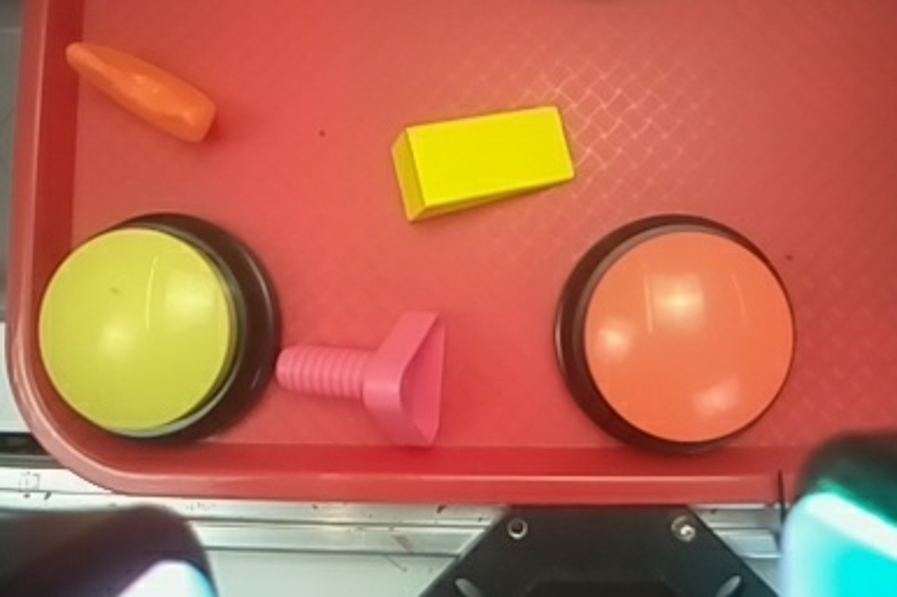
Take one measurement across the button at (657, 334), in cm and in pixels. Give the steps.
Actual span ≈ 8.3 cm
Opposite edges: (558, 334), (791, 334)
Span in pixels = 791 − 558 = 233 px
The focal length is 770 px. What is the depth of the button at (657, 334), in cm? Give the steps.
Depth = focal length × actual span / span in pixels = 770 × 8.3 / 233 = 27.4 cm
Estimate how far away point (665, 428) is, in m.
0.271
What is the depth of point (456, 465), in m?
0.291
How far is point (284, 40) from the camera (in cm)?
30.6
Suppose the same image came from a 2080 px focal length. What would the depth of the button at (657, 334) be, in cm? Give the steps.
Depth = focal length × actual span / span in pixels = 2080 × 8.3 / 233 = 74.1 cm
